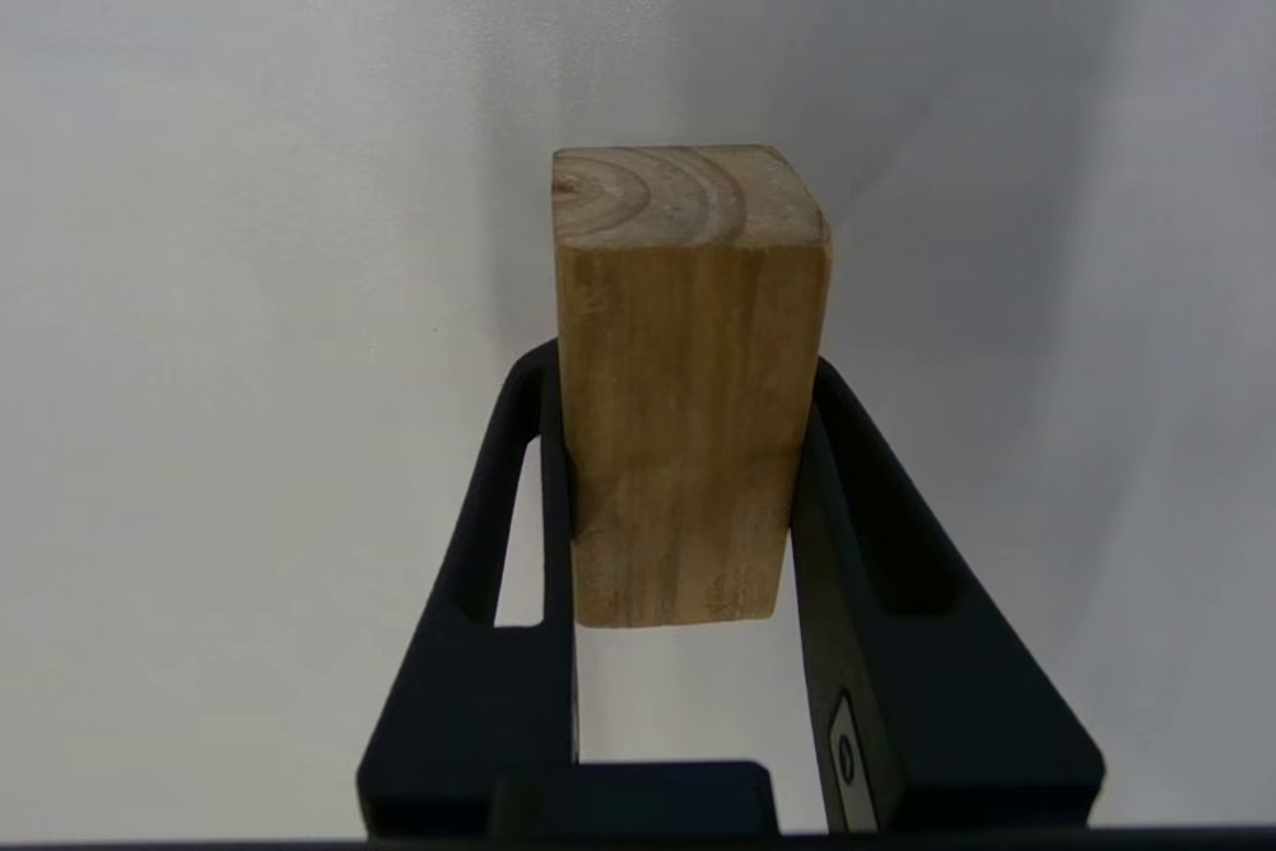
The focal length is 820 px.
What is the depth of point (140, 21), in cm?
12.3
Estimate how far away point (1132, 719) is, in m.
0.177
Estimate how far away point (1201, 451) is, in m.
0.142
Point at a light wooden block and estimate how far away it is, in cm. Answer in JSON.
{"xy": [693, 250], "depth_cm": 8.6}
